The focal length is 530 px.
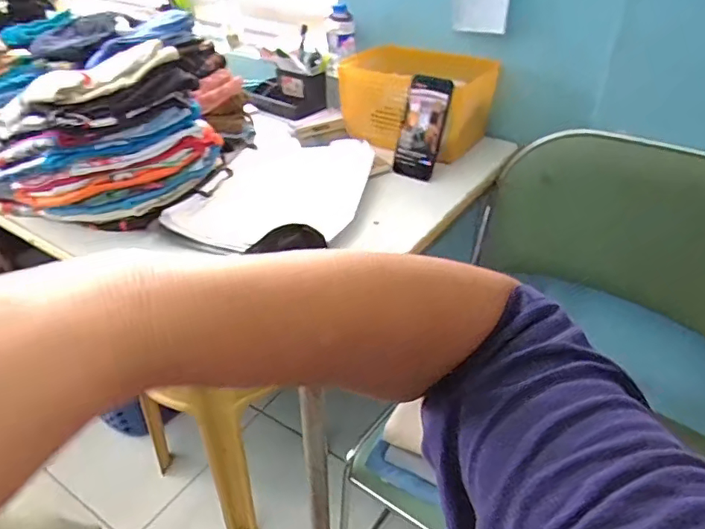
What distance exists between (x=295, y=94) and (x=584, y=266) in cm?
69.6

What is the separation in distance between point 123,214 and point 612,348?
0.85m

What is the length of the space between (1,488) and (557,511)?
18.8cm

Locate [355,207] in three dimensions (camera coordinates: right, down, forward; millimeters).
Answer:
(4, -81, 749)

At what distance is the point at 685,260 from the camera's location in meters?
0.83

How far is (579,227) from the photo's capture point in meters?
0.96

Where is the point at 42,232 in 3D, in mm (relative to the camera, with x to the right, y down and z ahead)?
(-452, -47, 765)

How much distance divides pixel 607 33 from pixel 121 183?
2.323ft

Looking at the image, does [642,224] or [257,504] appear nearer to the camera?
[642,224]

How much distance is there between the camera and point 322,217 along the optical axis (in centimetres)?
73.9

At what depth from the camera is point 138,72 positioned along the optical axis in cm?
71.1

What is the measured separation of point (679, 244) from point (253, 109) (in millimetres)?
846

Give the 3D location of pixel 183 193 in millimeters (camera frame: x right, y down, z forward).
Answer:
(-262, -110, 814)

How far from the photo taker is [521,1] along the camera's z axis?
853 mm

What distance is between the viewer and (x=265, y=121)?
1077 mm

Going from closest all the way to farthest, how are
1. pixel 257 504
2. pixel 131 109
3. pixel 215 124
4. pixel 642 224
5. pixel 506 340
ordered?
1. pixel 506 340
2. pixel 131 109
3. pixel 642 224
4. pixel 215 124
5. pixel 257 504

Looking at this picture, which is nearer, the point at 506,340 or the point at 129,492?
the point at 506,340

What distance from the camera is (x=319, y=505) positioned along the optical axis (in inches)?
31.87

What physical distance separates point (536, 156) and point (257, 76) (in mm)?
629

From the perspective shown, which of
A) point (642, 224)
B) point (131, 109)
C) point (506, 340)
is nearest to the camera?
point (506, 340)

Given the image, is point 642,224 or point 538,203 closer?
point 642,224

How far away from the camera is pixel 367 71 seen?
3.071 feet

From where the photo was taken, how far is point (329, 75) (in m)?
1.10
